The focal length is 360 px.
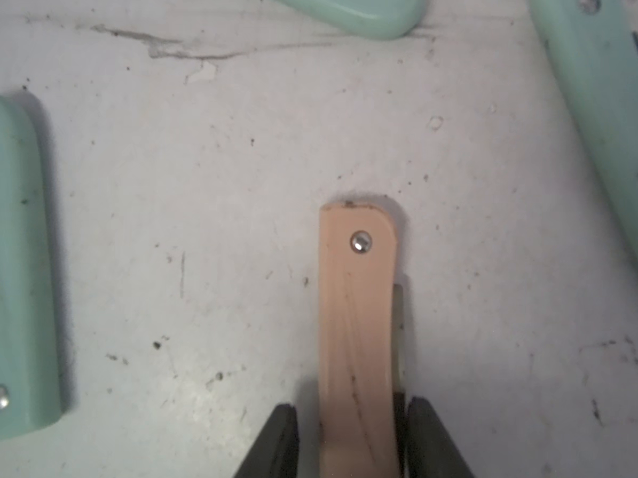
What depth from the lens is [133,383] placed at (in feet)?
0.361

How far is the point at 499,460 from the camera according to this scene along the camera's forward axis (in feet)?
0.304

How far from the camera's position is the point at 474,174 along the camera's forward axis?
0.326 feet

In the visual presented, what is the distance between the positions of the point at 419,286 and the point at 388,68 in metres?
0.062

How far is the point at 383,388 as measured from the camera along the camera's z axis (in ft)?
0.296

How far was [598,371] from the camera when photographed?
0.296 feet

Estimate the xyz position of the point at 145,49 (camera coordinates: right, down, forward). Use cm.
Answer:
(-5.6, -5.8, 12.0)

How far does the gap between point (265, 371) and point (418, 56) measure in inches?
3.83

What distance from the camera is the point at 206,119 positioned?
11.4 cm

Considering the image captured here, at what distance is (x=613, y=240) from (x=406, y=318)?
6.0cm

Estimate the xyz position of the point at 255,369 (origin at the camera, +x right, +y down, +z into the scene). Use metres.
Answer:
(-0.017, 0.034, 0.105)

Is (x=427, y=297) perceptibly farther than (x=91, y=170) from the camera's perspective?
No

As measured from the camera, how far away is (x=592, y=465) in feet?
0.292

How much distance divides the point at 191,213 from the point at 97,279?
3.4cm

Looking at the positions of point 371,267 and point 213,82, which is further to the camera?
point 213,82

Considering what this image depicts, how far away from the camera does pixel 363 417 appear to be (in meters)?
0.090

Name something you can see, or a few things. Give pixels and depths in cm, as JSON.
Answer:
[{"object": "shiny metal rivet", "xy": [362, 243], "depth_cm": 9.5}, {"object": "matt peach plastic knife", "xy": [357, 336], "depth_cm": 9.2}]
